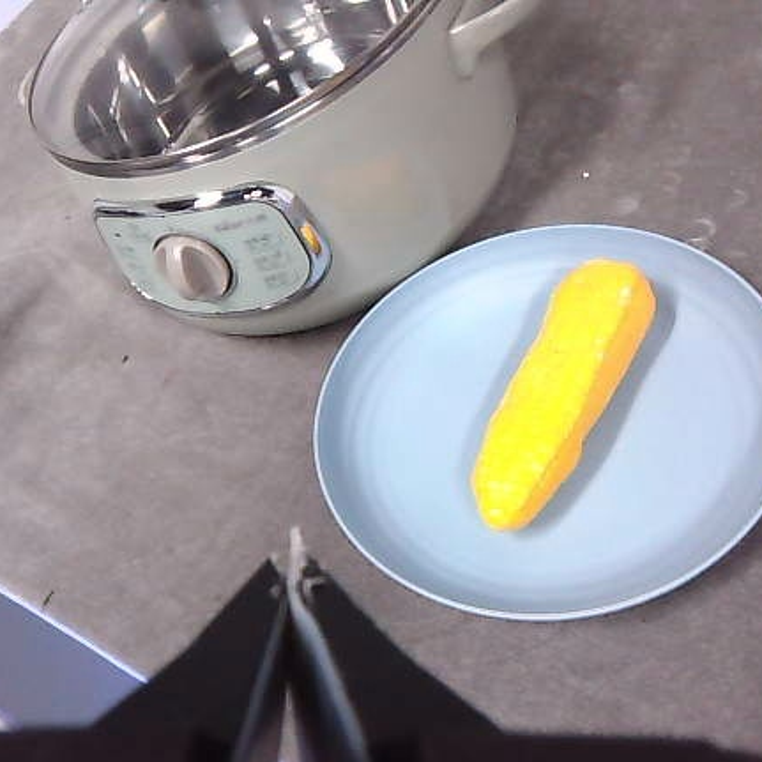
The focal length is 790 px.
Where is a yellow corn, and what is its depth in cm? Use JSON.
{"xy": [601, 308], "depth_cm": 33.9}
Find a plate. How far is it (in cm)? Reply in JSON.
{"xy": [692, 446], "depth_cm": 32.8}
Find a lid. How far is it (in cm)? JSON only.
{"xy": [145, 87], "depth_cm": 48.6}
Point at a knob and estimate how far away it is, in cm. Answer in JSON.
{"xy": [190, 260], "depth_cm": 38.0}
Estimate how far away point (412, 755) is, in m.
0.06
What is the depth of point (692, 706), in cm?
28.0
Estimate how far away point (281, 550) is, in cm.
37.8
